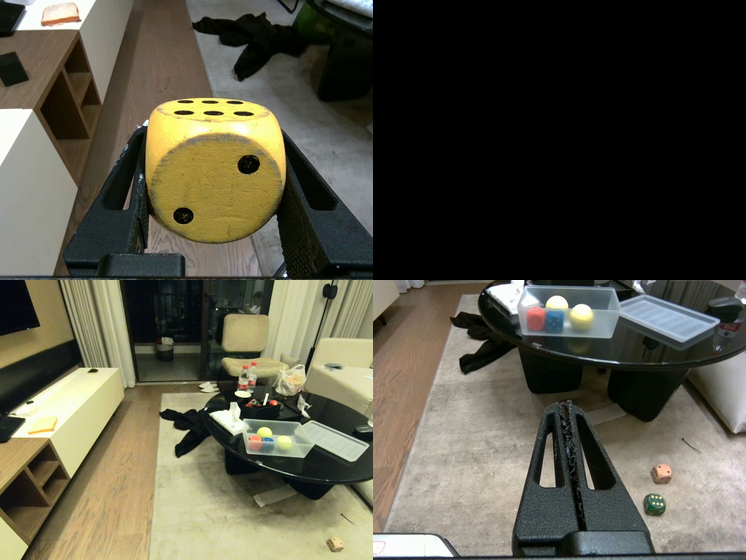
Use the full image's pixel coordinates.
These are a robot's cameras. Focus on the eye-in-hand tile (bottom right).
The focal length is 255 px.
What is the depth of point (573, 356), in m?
0.60
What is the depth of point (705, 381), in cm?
108.3
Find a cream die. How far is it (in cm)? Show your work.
Location: (660, 473)
Opposite edges: (658, 464), (665, 484)
Apparent size = sqrt((665 - 658)**2 + (484 - 464)**2) = 21 px
True size ~ 6.6 cm
Depth = focal length * true size / apparent size = 255 * 6.6 / 21 = 80.1 cm
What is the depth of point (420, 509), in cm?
76.1
